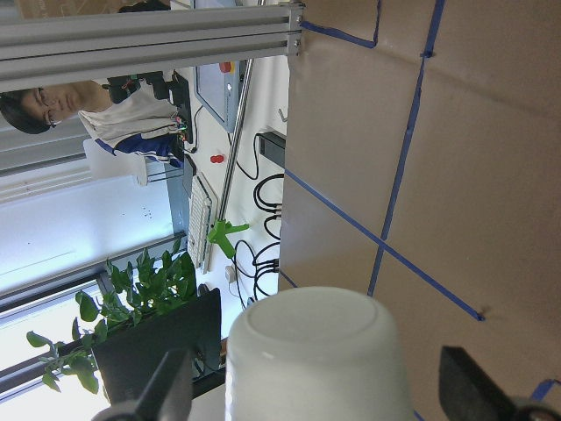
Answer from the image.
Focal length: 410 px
Prompt: From the camera, how far is the point at x=53, y=112? (Unit: meters) Digits only.
Response: 1.26

Prompt: distance camera the point at x=195, y=29
(Unit: meters) Digits only.
Response: 0.48

Prompt: What's the depth of the point at x=378, y=124 in this frame? (Unit: meters) Digits only.
Response: 0.51

